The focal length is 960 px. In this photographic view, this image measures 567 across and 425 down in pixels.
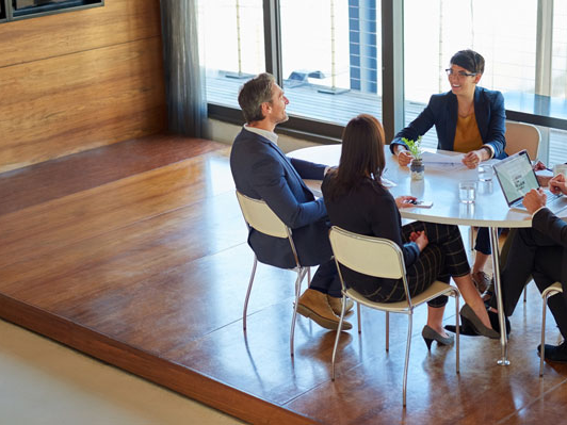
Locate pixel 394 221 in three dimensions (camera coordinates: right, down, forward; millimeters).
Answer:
(425, 32, 3654)

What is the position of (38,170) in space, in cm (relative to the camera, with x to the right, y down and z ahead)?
(-185, -32, 728)

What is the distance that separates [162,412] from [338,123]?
3.63m

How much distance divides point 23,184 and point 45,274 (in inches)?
72.8

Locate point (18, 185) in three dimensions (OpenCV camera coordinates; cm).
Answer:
(-191, -19, 693)

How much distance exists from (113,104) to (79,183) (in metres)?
1.16

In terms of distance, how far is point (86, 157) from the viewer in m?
7.60

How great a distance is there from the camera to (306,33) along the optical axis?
285 inches

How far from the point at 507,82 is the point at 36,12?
3458 mm

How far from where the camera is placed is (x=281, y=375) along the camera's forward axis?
4.02 meters

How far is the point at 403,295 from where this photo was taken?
3755mm

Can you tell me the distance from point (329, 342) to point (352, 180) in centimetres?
97

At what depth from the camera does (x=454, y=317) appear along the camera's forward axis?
448 centimetres

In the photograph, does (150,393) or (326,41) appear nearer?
(150,393)

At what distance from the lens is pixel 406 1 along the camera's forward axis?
6.44 meters

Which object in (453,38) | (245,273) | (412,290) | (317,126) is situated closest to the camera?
(412,290)

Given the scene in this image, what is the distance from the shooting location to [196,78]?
785 cm

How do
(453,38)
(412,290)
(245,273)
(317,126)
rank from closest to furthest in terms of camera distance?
(412,290)
(245,273)
(453,38)
(317,126)

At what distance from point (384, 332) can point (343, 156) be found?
3.44 ft

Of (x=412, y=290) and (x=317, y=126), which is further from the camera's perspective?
(x=317, y=126)

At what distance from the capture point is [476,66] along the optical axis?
186 inches

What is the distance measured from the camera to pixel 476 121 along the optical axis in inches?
192
